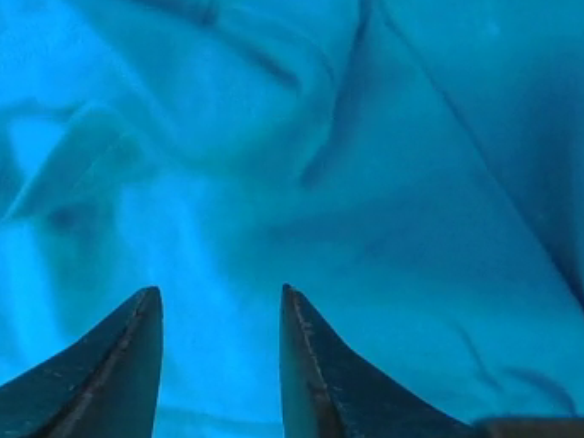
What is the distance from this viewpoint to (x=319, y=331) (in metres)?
0.12

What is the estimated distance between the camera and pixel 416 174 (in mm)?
161

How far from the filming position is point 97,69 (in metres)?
0.17

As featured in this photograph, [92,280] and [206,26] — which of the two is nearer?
[206,26]

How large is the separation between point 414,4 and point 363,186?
0.141 ft

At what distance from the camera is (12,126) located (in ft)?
0.57

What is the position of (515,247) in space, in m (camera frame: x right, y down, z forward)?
(0.052, 0.007, 0.162)

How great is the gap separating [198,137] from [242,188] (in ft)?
0.06

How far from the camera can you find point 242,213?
17.1cm

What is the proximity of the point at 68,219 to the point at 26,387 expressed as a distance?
0.323 feet

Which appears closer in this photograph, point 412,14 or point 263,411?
point 412,14

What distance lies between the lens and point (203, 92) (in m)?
0.16

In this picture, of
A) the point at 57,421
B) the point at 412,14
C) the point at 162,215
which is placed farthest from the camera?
the point at 162,215

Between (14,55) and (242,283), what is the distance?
0.08 metres

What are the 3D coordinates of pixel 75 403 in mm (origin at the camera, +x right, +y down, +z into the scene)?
(-27, 23, 83)

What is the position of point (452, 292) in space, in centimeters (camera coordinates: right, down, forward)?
(3.9, 1.8, 16.8)

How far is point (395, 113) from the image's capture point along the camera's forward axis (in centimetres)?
15.7

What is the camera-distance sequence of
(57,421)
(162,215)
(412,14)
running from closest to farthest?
(57,421) < (412,14) < (162,215)

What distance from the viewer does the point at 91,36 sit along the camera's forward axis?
0.531ft

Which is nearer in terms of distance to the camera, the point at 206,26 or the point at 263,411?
the point at 206,26

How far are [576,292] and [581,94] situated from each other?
4.7cm

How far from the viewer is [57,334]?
18.6cm

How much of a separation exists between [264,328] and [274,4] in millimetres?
83
